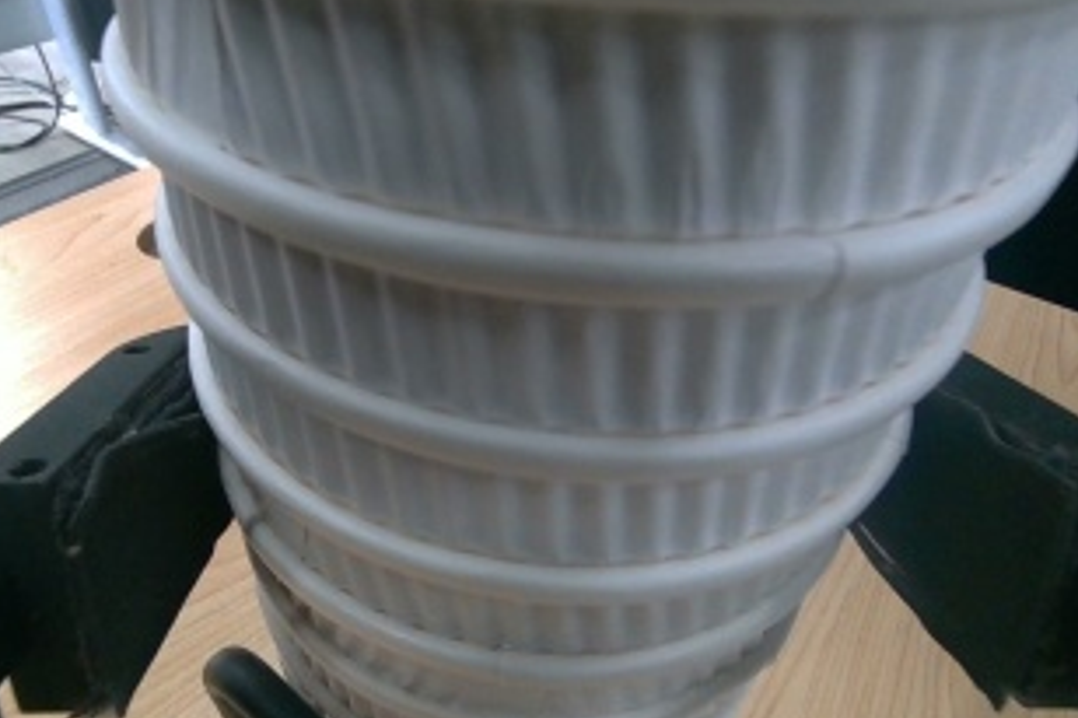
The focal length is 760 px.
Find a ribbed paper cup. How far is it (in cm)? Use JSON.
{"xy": [670, 99], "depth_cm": 3.4}
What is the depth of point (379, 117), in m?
0.038
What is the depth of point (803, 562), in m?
0.064
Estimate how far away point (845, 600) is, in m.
0.262
